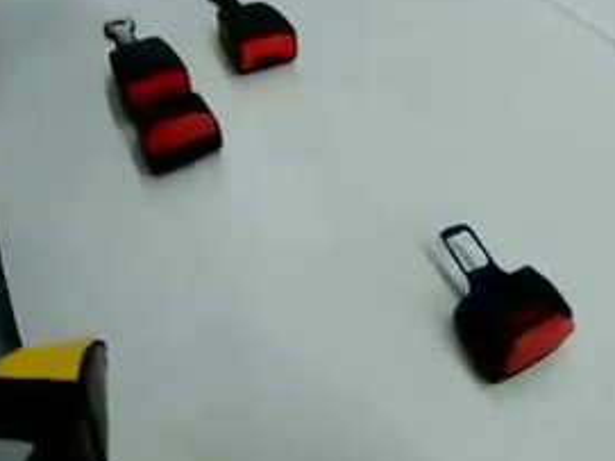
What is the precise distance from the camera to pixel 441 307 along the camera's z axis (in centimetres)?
24.9

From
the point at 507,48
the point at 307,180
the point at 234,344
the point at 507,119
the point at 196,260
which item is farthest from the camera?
the point at 507,48

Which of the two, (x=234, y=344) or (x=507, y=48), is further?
(x=507, y=48)

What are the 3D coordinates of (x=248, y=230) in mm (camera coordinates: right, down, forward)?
(-34, 0, 275)

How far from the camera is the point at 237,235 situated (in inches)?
10.73

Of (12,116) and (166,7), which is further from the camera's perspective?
(166,7)

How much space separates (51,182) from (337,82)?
0.223m

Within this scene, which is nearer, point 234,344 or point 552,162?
point 234,344

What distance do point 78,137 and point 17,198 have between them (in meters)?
0.065

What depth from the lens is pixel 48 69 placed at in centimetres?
35.7

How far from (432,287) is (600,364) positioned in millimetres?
108

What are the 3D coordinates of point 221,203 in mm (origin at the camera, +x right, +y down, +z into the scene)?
(-52, -15, 286)

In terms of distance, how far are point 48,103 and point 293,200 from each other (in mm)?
217

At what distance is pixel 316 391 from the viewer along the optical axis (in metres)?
0.223

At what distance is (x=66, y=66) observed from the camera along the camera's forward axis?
360mm

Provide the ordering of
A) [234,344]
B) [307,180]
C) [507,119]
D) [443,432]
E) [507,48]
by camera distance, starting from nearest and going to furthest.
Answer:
[443,432]
[234,344]
[307,180]
[507,119]
[507,48]

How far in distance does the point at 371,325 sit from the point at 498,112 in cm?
20.4

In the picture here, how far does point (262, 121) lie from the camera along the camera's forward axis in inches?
12.88

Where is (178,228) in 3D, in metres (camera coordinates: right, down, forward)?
(-0.075, 0.000, 0.274)

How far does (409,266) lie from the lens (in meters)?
0.264

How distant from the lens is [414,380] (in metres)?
0.226

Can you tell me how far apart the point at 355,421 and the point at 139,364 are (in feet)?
0.352

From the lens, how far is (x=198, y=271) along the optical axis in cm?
25.9
